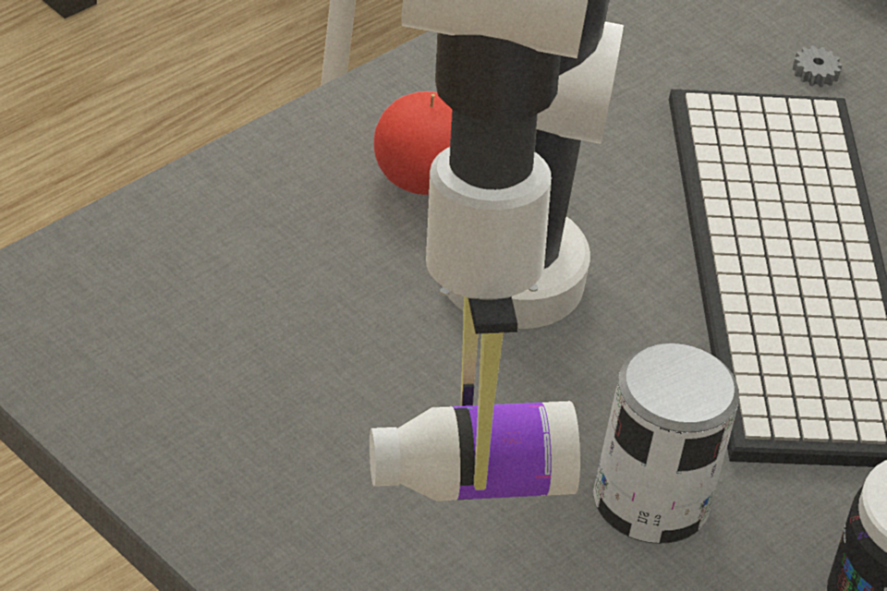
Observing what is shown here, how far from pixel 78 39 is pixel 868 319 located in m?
1.750

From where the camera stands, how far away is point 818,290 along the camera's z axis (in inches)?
77.22

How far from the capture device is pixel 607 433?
5.841 feet

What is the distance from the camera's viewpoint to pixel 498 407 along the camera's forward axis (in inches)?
59.22

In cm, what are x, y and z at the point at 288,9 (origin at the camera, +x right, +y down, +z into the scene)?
(-19.2, -35.5, 359.4)

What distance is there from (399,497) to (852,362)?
0.327 meters

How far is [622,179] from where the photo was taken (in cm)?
204.6

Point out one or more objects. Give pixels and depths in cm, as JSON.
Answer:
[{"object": "bottle", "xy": [448, 452], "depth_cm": 148.4}, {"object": "gear", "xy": [817, 66], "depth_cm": 214.7}]

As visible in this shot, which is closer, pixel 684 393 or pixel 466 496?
pixel 466 496

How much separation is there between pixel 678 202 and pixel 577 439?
22.36 inches

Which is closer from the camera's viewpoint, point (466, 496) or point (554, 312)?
point (466, 496)

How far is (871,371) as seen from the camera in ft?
6.282

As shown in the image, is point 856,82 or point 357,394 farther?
point 856,82

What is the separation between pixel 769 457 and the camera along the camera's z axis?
1856mm

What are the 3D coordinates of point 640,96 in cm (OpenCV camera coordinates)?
(14.4, -14.5, 211.5)

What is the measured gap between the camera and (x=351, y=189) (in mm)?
2006

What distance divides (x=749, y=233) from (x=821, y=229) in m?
0.052

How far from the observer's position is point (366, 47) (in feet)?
11.674
